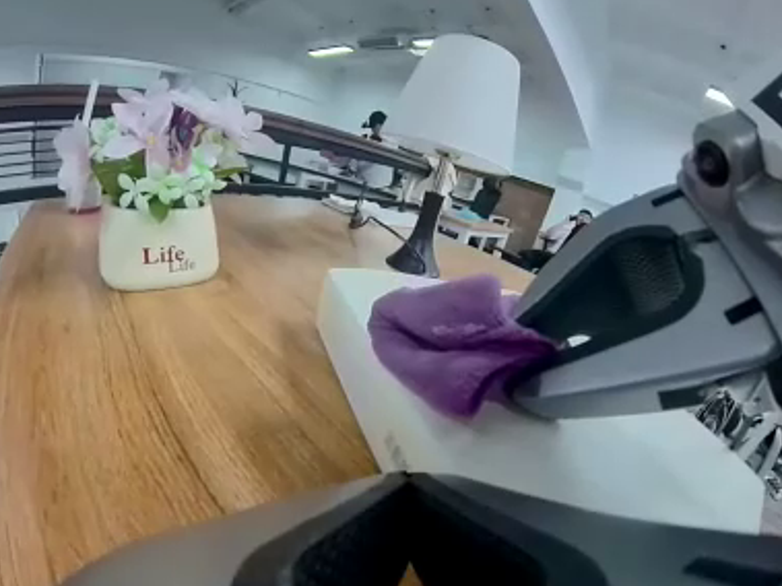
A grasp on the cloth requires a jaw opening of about 7.0cm.
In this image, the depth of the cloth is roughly 12.0cm.
